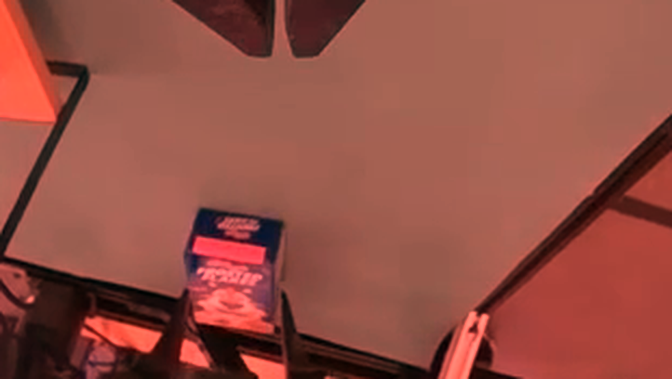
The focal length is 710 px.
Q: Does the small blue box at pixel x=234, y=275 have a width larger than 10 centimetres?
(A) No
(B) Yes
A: A
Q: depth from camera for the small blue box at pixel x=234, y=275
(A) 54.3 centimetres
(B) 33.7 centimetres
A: A
